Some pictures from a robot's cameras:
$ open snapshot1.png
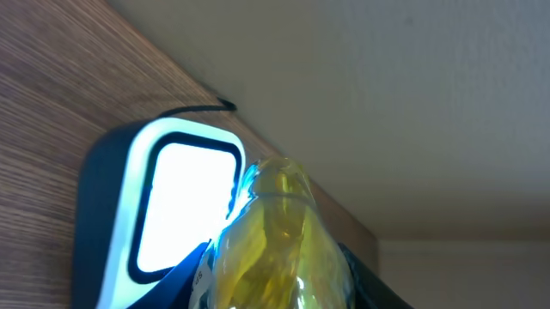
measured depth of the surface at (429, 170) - 40.4 centimetres
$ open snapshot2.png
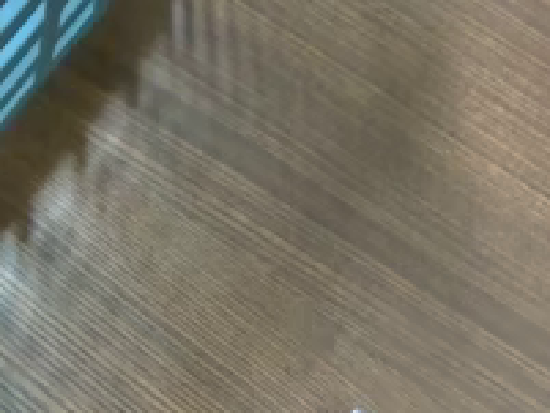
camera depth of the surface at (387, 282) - 35.9 centimetres
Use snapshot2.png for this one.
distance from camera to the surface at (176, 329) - 33.4 centimetres
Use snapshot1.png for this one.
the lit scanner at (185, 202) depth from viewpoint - 16.7 centimetres
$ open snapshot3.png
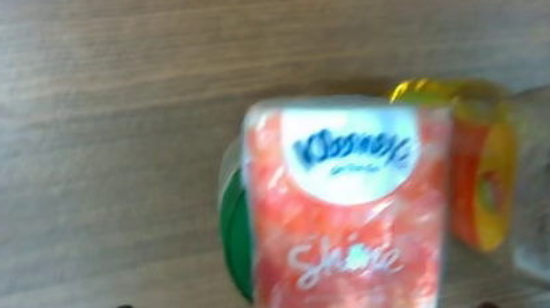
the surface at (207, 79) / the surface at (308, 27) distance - 5.5 centimetres
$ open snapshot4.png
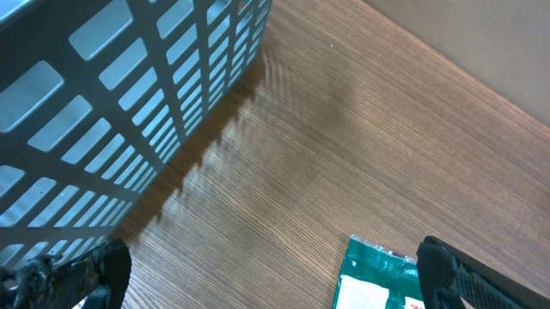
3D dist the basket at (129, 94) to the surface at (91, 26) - 5.0 centimetres
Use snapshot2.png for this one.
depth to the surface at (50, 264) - 33.4 centimetres
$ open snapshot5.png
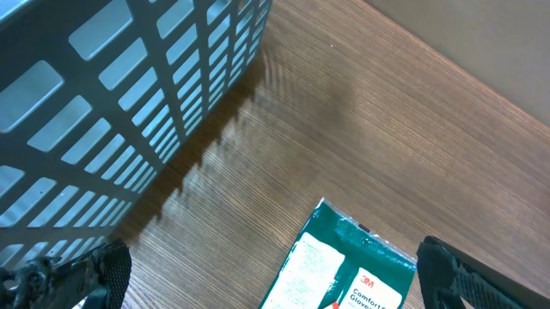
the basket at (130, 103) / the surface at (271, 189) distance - 20.7 centimetres
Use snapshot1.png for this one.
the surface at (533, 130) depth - 29.3 centimetres
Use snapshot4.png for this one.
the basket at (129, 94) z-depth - 14.8 centimetres
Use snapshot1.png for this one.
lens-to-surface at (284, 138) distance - 38.3 centimetres
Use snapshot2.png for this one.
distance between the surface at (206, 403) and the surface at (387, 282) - 8.8 centimetres
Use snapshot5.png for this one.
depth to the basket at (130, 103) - 15.4 centimetres
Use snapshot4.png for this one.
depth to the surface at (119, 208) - 23.9 centimetres
